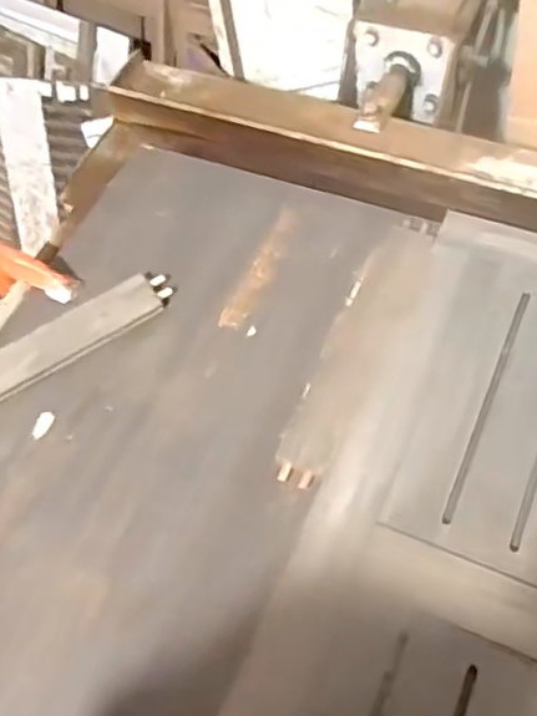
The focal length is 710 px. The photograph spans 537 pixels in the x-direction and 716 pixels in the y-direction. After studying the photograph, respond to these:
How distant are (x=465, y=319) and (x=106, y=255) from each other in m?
0.411

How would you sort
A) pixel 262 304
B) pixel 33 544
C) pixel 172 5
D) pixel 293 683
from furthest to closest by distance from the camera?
pixel 172 5
pixel 262 304
pixel 33 544
pixel 293 683

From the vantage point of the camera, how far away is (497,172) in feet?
2.636

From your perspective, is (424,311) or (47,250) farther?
(47,250)

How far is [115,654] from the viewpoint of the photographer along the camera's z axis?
621mm

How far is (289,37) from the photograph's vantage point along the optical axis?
1201 millimetres

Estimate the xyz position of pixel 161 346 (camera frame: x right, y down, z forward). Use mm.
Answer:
(-110, -12, 747)

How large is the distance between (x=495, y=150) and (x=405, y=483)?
0.465 metres

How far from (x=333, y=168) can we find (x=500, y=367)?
327 millimetres

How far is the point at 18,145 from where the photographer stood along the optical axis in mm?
1536

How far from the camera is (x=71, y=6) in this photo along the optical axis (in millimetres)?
1472

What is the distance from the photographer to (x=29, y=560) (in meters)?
0.654

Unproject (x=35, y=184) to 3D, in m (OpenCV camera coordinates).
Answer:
(-0.500, -0.375, 1.555)

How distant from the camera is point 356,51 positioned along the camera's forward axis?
0.913 metres

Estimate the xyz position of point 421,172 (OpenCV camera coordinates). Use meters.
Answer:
(0.174, -0.211, 0.794)

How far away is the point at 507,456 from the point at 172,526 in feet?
1.031

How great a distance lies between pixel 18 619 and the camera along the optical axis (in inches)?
24.96

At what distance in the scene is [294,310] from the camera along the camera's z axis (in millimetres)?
750

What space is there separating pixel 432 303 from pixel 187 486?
30.4cm

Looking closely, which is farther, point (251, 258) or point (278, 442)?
point (251, 258)

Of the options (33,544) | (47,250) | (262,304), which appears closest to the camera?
(33,544)

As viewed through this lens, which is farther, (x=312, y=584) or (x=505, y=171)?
(x=505, y=171)

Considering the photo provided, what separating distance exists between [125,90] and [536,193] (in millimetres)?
551
